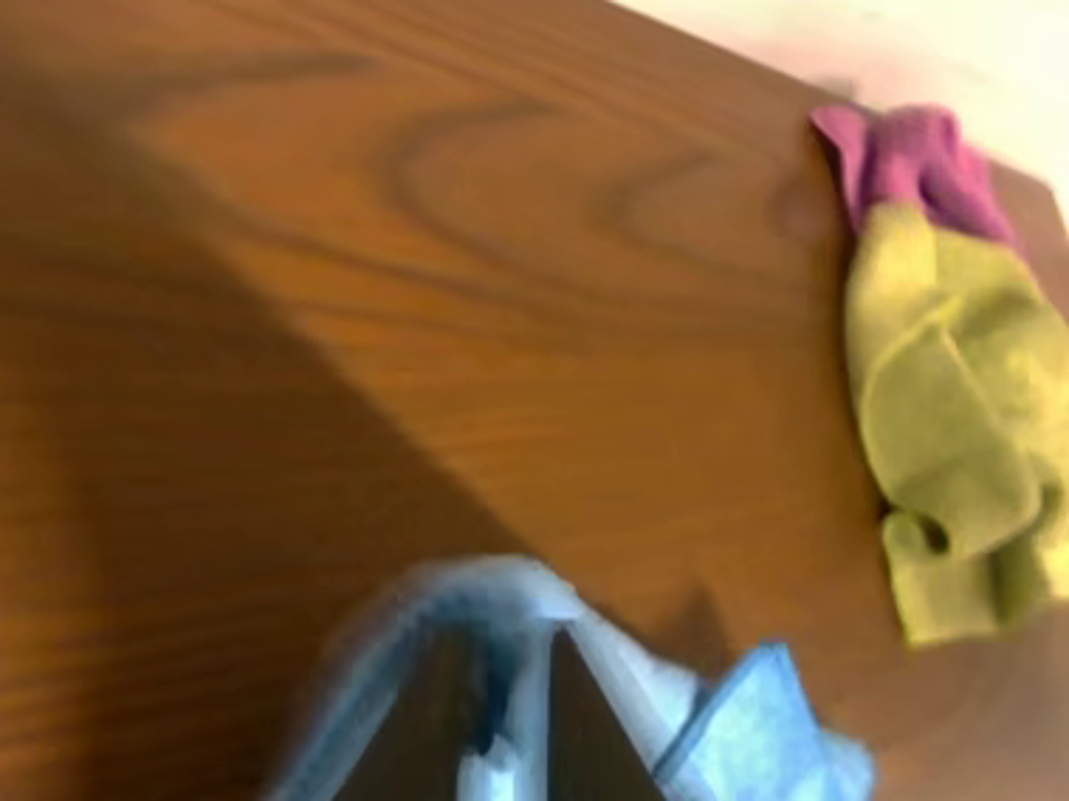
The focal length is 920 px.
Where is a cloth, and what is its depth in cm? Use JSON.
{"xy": [980, 424], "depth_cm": 44.2}
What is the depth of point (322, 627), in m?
0.227
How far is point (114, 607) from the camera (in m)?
0.195
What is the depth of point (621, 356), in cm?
34.3
